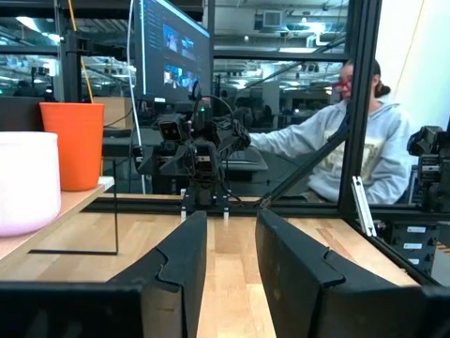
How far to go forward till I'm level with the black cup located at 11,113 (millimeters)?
305 millimeters ahead.
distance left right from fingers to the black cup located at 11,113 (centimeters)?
Something like 27 centimeters left.
